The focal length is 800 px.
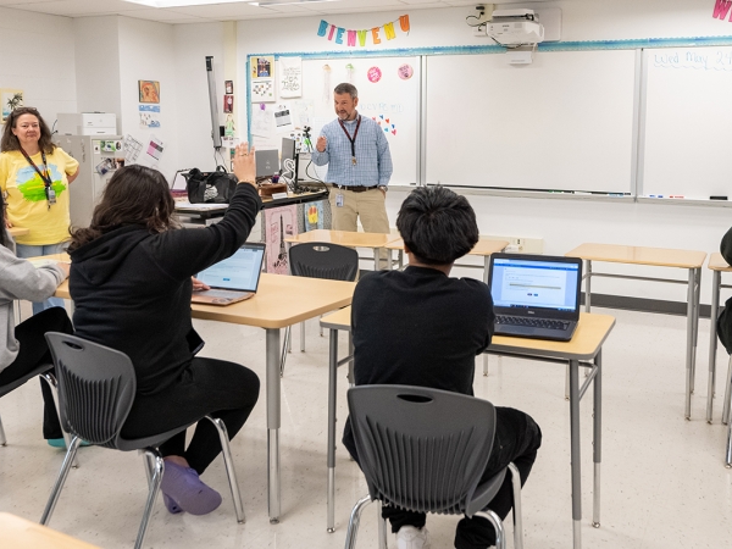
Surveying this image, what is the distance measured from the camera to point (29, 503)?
300cm

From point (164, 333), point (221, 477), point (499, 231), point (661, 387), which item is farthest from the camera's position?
point (499, 231)

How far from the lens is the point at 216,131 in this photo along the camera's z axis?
301 inches

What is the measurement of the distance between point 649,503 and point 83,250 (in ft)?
7.09

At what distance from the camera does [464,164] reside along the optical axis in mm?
6554

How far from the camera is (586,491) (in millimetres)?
3008

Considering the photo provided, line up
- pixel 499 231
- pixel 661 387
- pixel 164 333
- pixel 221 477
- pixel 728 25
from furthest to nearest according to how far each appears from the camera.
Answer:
pixel 499 231
pixel 728 25
pixel 661 387
pixel 221 477
pixel 164 333

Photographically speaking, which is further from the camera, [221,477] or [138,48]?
[138,48]

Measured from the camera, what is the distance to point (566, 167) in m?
6.14

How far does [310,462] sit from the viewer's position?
333 cm

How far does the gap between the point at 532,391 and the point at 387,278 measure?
2.35 m

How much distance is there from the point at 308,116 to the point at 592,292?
9.71ft

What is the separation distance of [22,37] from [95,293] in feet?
17.7

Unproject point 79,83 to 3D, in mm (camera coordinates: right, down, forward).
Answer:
(-2634, -1762, 7537)

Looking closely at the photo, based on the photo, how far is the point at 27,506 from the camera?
2973mm

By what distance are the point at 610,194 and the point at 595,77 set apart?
88 centimetres

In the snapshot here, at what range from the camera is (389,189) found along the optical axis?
6.97 meters

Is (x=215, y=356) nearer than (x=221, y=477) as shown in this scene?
No

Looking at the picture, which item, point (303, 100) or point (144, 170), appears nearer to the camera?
point (144, 170)

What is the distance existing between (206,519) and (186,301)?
814 millimetres

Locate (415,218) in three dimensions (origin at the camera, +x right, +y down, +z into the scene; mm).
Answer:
(131, -147, 2107)

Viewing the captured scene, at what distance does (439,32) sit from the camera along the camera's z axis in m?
6.51

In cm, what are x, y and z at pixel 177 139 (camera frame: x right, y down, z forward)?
(-186, -133, 803)
